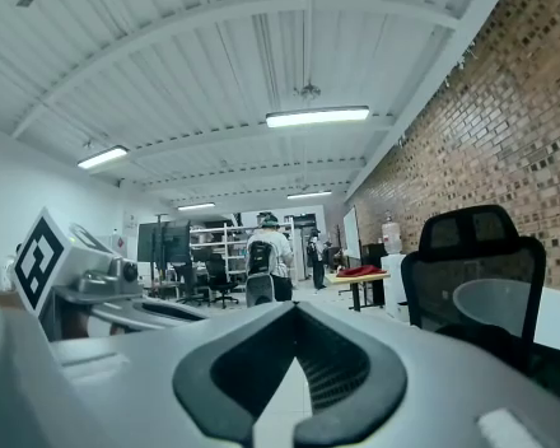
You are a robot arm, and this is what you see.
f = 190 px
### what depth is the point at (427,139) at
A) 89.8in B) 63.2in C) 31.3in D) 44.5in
B) 63.2in

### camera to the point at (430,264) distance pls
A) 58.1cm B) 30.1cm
A) 58.1cm

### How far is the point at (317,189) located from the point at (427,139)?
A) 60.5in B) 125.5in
B) 125.5in

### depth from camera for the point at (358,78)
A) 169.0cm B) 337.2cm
A) 169.0cm

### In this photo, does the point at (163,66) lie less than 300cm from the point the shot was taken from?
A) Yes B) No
A) Yes

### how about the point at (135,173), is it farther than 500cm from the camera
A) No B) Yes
A) No

